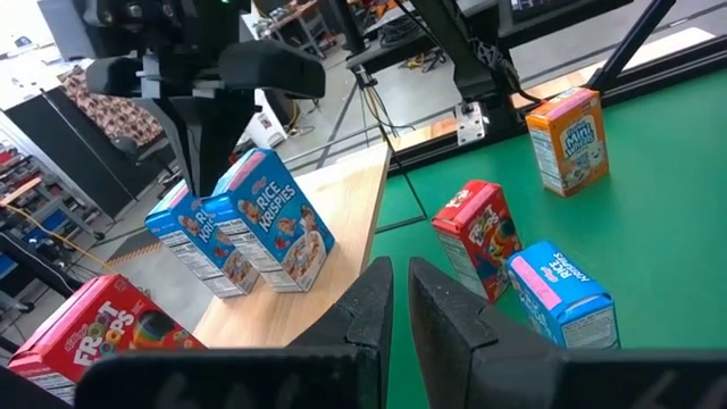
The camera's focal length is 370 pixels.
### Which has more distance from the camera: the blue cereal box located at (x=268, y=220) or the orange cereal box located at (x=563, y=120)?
The orange cereal box.

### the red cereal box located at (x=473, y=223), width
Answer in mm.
80 mm.

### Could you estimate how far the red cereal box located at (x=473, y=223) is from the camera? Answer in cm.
37.1 cm.

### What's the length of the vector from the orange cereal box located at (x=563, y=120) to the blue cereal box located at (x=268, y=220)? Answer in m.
0.362 m.

